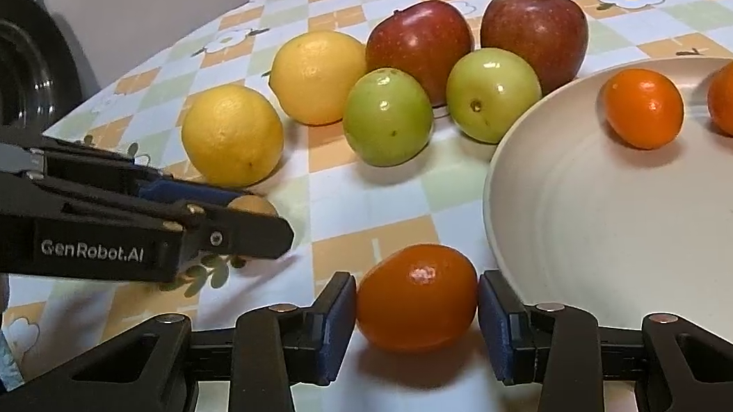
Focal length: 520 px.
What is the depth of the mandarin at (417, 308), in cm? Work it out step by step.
True size ≈ 3.1 cm
Edge pixels: (417, 244), (417, 353)
Size in pixels = 353 - 244 = 109 px
Distance = focal length × true size / size in pixels = 520 × 3.1 / 109 = 14.8 cm
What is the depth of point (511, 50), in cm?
26.8
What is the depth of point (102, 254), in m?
0.132
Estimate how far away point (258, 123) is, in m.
0.261
